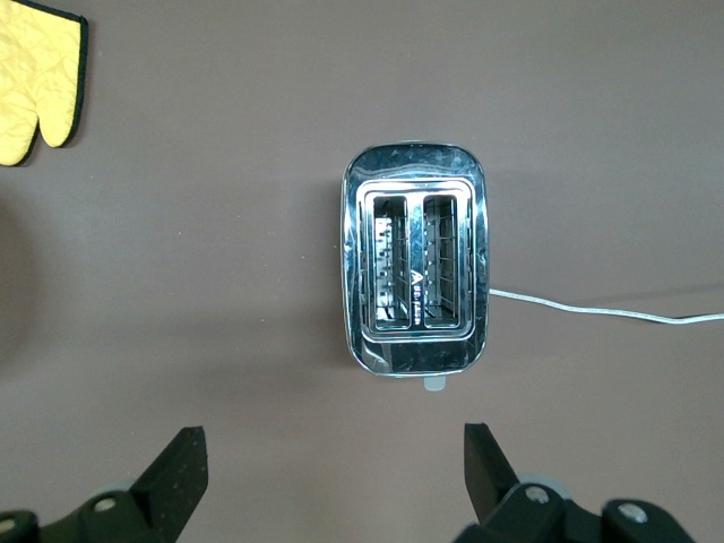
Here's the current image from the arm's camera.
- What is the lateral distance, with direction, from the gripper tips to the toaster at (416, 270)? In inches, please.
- 2.7 inches to the right
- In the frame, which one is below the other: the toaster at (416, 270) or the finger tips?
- the finger tips
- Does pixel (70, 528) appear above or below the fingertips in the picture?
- below
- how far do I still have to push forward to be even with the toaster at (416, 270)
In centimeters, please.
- 30.5 centimeters
